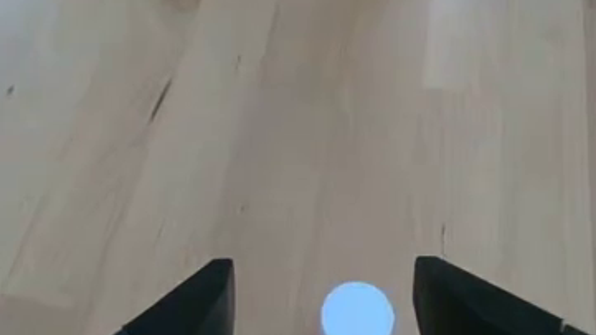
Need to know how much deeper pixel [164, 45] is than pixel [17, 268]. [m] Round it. 0.07 m
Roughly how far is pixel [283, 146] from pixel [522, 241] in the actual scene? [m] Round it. 0.13 m
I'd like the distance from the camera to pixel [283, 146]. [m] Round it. 0.29 m
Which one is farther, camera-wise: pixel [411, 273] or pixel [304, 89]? pixel [304, 89]
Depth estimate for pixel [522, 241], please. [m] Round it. 0.27 m
